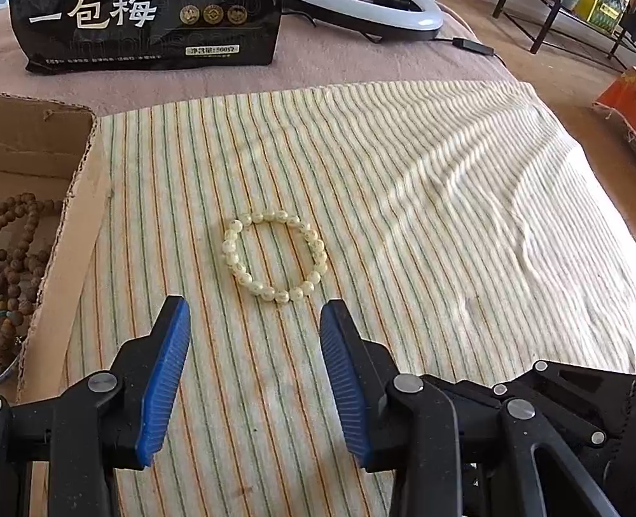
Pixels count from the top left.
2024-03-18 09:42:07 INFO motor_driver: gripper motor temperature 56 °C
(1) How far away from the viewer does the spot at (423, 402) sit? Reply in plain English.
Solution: From where the picture was taken, the spot at (423, 402) is about 3.1 inches away.
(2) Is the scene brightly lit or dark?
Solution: The scene is brightly lit.
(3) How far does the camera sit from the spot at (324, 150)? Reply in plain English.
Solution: The range from the camera to the spot at (324, 150) is 10.8 inches.
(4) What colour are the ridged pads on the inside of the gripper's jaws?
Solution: The ridged pads are blue.
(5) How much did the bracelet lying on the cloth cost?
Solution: The photo can't tell.
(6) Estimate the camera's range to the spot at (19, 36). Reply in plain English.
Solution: The spot at (19, 36) appears at a camera distance of 8.5 inches.
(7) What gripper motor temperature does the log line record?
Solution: 56 °C
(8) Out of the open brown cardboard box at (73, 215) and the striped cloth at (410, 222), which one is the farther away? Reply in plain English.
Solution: Of the pair the open brown cardboard box at (73, 215) and the striped cloth at (410, 222), the one farther out is the striped cloth.
